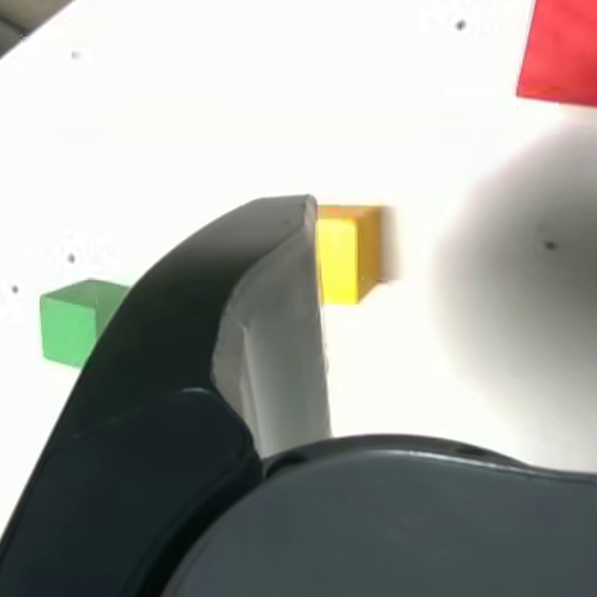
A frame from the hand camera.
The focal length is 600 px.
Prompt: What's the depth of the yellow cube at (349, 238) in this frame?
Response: It's about 26.5 centimetres away.

